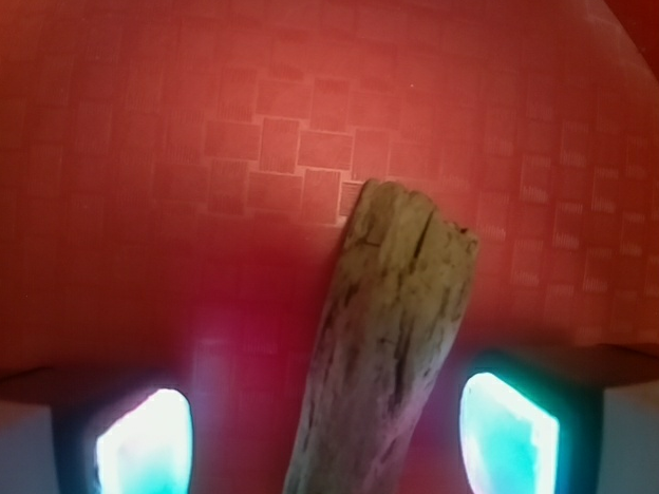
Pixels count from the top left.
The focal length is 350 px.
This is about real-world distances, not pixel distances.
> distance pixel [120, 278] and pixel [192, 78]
I'd say 1.5 inches.
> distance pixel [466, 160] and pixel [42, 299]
I'd say 3.3 inches.
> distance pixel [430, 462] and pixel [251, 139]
I'd say 2.9 inches.
